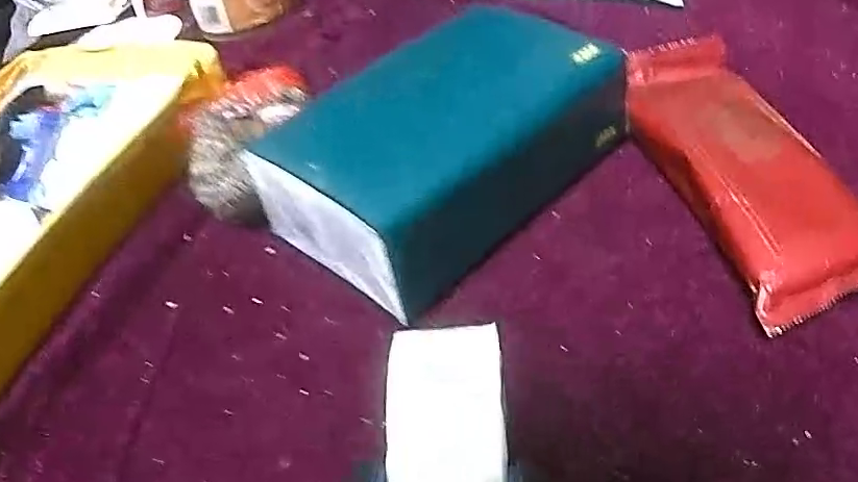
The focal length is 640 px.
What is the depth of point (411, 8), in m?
0.405
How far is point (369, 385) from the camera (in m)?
0.223
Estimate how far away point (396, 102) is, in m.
0.239
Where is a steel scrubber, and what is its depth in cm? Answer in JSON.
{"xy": [228, 151], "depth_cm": 25.5}
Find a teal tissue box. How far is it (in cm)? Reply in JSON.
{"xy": [451, 142], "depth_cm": 21.9}
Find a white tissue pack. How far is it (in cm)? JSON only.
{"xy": [446, 451], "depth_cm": 11.7}
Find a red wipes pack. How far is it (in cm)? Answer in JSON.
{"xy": [762, 193], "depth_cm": 22.9}
